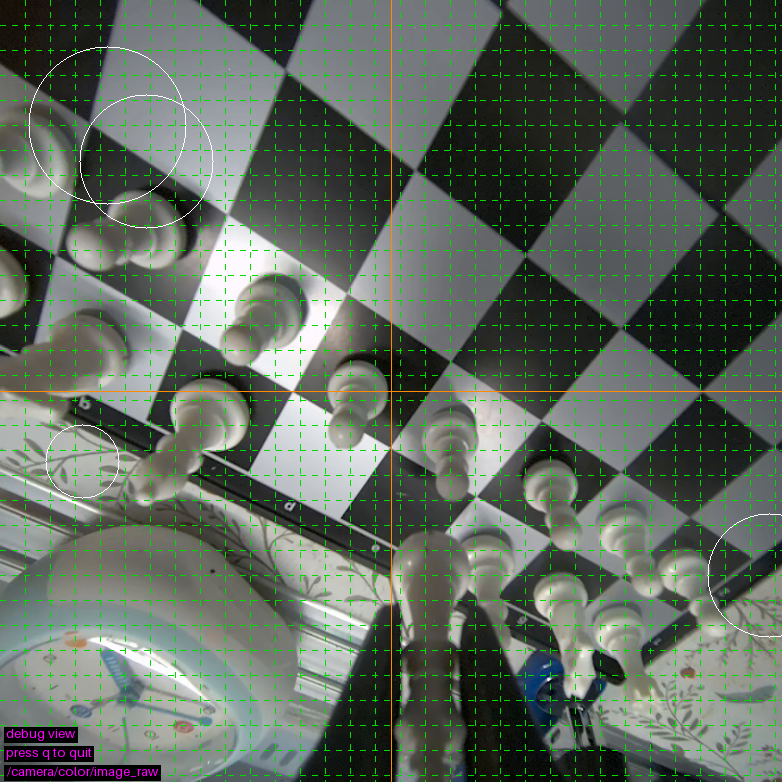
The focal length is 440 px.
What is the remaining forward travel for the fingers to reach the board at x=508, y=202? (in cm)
About 4.5 cm
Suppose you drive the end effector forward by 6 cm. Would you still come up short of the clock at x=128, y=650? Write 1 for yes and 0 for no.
0
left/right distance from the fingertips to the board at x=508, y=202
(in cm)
1.8 cm to the right
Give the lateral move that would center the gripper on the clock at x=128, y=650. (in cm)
10.2 cm to the left
